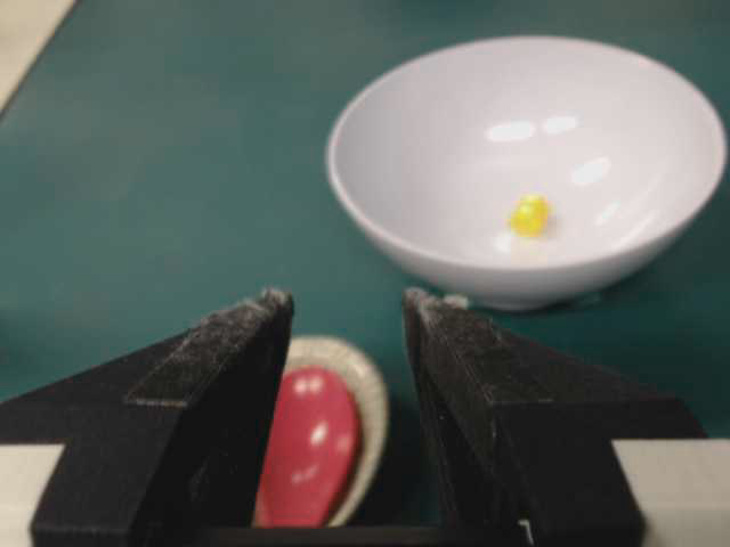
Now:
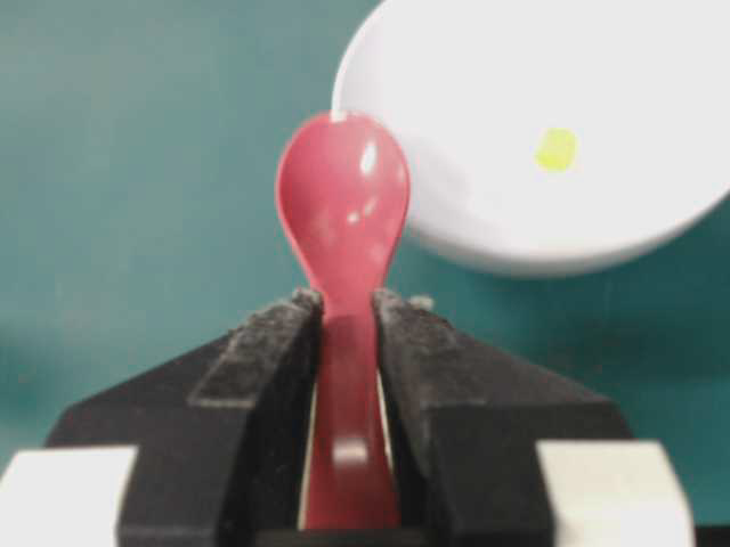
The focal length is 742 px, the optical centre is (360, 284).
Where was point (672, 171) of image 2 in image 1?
[634, 234]
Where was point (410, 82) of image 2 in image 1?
[410, 140]
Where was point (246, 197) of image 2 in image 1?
[250, 231]
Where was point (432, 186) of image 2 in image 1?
[418, 227]
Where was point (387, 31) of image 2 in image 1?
[395, 92]
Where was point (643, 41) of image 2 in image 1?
[619, 131]
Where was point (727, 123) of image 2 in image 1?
[683, 193]
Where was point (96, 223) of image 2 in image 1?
[109, 238]
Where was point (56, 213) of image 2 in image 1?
[75, 226]
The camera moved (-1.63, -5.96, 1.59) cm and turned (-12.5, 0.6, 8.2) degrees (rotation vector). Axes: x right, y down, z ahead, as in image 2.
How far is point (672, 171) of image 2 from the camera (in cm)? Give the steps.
In image 1: (634, 234)
Lens distortion: small
With the camera's turn undone = (634, 234) rotated by (12.5, -0.6, -8.2) degrees = (615, 27)
Parallax in y = 27 − 171 = -144 px
Pixels from centre = 27 − 284 = -257 px
Depth = (focal length × move down − pixels from centre × move ahead) ÷ parallax = (742 × (-5.96) − (-257) × 1.59) ÷ (-144) = (-4422.32 − (-408.63)) ÷ (-144) = -4013.69 ÷ (-144) = 27.9 cm
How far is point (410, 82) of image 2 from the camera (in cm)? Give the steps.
In image 1: (410, 140)
Lens distortion: small
With the camera's turn undone = (410, 140) rotated by (12.5, -0.6, -8.2) degrees = (371, -43)
Parallax in y = -43 − 82 = -125 px
Pixels from centre = -43 − 284 = -327 px
Depth = (focal length × move down − pixels from centre × move ahead) ÷ parallax = (742 × (-5.96) − (-327) × 1.59) ÷ (-125) = (-4422.32 − (-519.93)) ÷ (-125) = -3902.39 ÷ (-125) = 31.2 cm
